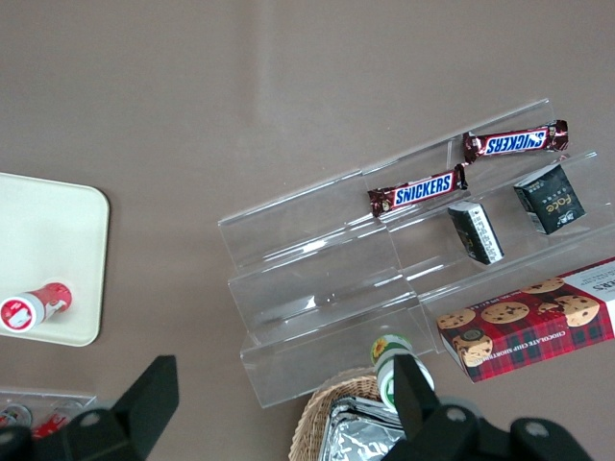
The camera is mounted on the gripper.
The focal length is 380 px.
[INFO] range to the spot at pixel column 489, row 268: 51.5 centimeters
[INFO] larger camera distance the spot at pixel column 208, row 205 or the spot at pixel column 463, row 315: The spot at pixel column 208, row 205
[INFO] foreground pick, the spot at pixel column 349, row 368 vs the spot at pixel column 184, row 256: The spot at pixel column 349, row 368
